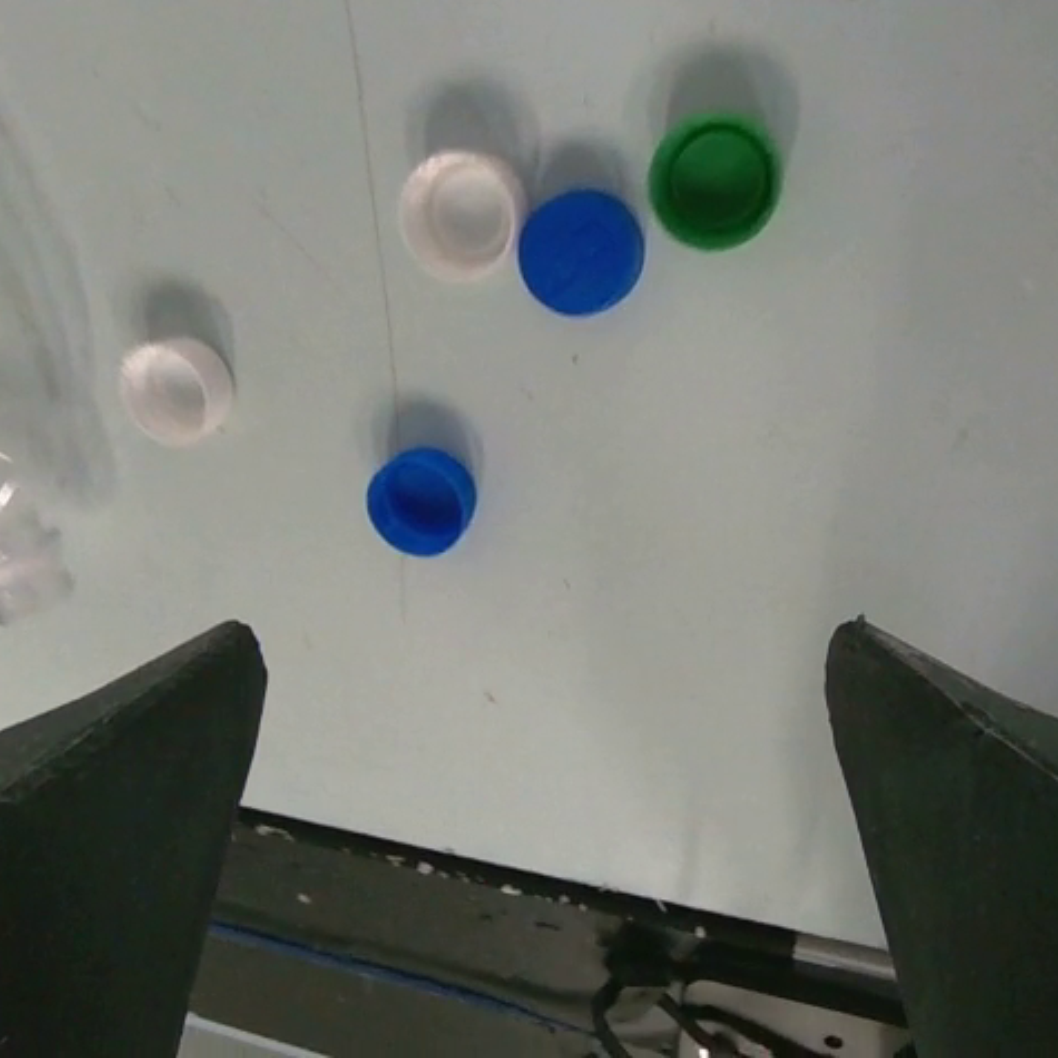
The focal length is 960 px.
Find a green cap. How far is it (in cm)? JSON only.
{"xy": [716, 157], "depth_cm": 22.2}
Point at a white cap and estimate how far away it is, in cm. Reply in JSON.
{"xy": [462, 201], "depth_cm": 24.4}
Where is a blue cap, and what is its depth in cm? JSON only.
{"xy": [580, 246], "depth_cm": 23.4}
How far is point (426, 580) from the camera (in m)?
0.300
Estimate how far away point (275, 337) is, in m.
0.281
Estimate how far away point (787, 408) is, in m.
0.245
